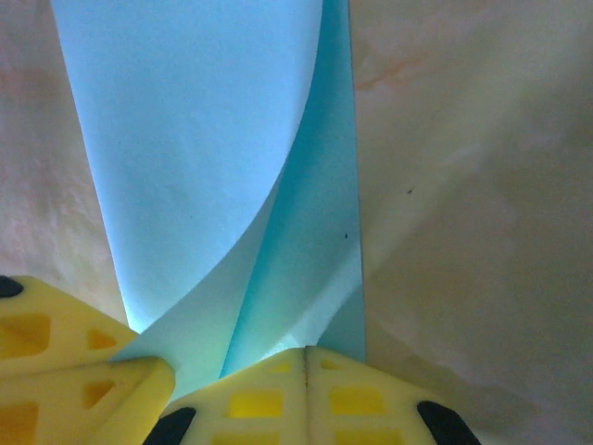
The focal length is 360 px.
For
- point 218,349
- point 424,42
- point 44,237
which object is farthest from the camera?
point 44,237

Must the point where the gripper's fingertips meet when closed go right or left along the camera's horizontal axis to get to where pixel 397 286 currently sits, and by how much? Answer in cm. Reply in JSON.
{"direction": "right", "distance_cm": 1.8}

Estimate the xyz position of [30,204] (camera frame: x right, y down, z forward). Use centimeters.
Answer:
(-13.4, -0.9, 17.7)

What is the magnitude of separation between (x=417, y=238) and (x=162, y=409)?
70mm

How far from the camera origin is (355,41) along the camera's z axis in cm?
6.4

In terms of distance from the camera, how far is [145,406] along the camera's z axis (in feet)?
0.254

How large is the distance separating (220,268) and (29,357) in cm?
4.4

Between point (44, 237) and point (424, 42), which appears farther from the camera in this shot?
point (44, 237)

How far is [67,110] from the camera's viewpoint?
13.0 cm

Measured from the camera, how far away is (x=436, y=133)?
0.200 feet

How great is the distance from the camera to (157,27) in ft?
0.300

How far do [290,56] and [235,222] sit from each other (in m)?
0.043

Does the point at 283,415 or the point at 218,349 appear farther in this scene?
the point at 218,349

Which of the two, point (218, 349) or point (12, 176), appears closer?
point (218, 349)

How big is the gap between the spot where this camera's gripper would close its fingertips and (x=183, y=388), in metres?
0.032

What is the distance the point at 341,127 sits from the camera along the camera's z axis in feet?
0.232

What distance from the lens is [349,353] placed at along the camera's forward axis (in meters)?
0.086

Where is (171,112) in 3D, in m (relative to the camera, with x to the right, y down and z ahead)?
(-0.035, -0.030, 0.098)

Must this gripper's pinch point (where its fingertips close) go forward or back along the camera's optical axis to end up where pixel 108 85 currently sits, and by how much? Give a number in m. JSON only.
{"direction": "forward", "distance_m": 0.018}

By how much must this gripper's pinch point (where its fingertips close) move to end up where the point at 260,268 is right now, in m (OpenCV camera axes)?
(-0.012, -0.025, 0.001)

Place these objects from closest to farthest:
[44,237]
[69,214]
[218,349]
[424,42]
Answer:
[424,42], [218,349], [69,214], [44,237]

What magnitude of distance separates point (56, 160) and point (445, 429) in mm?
162

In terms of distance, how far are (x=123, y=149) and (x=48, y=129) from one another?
52 mm

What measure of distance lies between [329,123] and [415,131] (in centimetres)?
1.7

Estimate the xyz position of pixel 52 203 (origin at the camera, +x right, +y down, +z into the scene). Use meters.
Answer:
(-0.111, -0.009, 0.161)

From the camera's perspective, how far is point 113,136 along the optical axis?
11.7 centimetres

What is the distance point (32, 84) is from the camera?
5.49 inches
